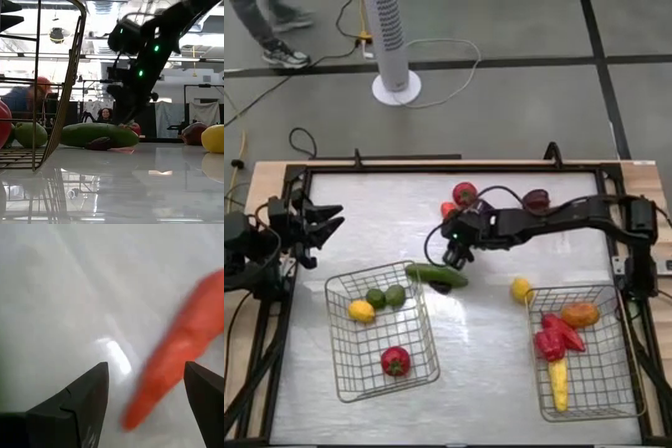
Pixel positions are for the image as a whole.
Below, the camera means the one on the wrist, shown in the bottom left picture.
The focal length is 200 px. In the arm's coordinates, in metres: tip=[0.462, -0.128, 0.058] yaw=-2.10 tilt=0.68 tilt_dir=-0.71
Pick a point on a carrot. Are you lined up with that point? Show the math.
Carrot: pixel (184, 348)
Where the gripper would land if it went straight down: (126, 382)
Error right in the image ≈ 0.039 m
Error up in the image ≈ 0.023 m
Image right, in the arm's axes = (cos(yaw), sin(yaw)) = (cos(-2.10), sin(-2.10)) = (-0.505, -0.863)
Image up, in the arm's axes = (-sin(yaw), cos(yaw)) = (0.863, -0.505)
Move = error right * image right + error up * image up = 0.039 * (-0.505, -0.863) + 0.023 * (0.863, -0.505) = (0.000, -0.045) m
Goal = tip + move = (0.462, -0.128) + (0.000, -0.045) = (0.462, -0.173) m
Length of the move = sqrt(0.000^2 + (-0.045)^2) = 0.045 m
Lined up (within 0.02 m)? 0.045 >= 0.02, so no
